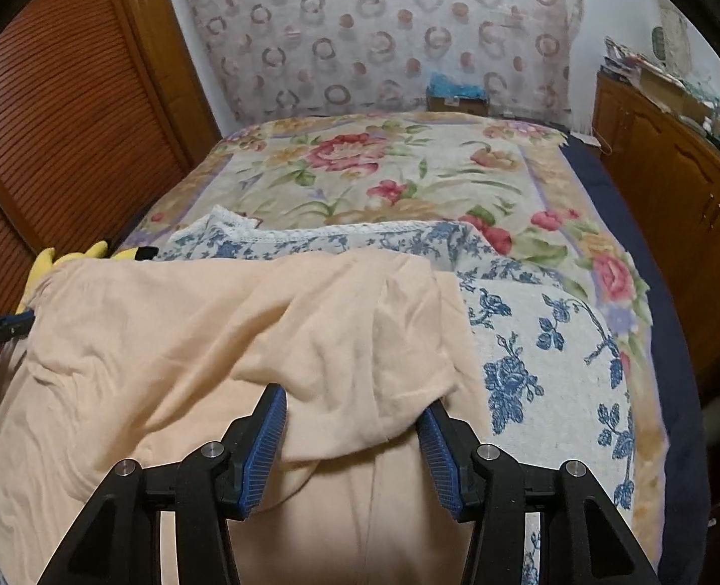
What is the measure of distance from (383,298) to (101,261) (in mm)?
297

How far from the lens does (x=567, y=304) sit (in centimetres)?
14.5

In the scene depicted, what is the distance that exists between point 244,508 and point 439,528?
76mm

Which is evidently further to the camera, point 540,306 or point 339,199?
point 339,199

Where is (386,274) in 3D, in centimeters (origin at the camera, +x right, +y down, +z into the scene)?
(1.4, -0.9, 15.8)

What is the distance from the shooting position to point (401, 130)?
37.85 inches

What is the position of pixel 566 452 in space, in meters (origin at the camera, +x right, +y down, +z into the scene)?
(0.091, 0.067, 0.099)

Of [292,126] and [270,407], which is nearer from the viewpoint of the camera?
[270,407]

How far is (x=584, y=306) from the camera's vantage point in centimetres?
14.2

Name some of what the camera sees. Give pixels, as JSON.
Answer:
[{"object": "louvred wooden door", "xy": [56, 129]}]

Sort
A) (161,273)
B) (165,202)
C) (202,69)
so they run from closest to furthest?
(161,273)
(165,202)
(202,69)

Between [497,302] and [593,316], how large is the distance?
0.198 ft

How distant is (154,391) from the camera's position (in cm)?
14.1

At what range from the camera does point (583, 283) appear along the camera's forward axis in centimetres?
44.9

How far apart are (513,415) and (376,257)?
109 mm

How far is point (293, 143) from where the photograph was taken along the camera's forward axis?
3.372 feet

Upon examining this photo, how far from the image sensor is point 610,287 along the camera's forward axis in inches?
17.16

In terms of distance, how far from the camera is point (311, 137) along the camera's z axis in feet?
3.393
